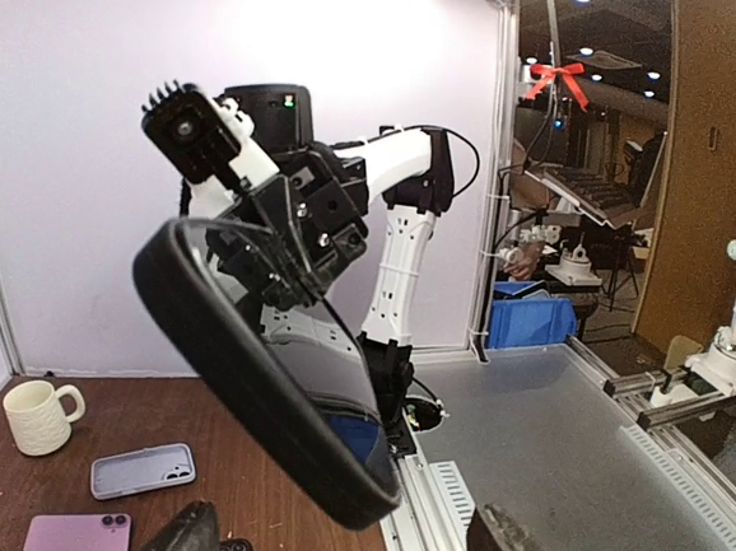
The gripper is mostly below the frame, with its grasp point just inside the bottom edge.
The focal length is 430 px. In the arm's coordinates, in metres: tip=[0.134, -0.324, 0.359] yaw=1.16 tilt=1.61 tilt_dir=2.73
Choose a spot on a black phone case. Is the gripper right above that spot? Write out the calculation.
Black phone case: pixel (180, 292)
Going straight down, the gripper lands at: (344, 527)
Offset right in the picture: about -0.027 m
Offset up in the picture: about -0.003 m
Picture right, in the arm's axes = (cos(yaw), sin(yaw)) = (cos(1.16), sin(1.16)) = (0.399, 0.917)
Picture up, in the arm's axes = (-sin(yaw), cos(yaw)) = (-0.917, 0.399)
Move = offset right * picture right + offset up * picture up = -0.027 * (0.399, 0.917) + (-0.003) * (-0.917, 0.399) = (-0.008, -0.026) m
Goal = tip + move = (0.134, -0.324) + (-0.008, -0.026) = (0.126, -0.350) m
Distance to move = sqrt((-0.008)^2 + (-0.026)^2) = 0.027 m
Lined up (within 0.02 m)? 0.027 >= 0.02, so no
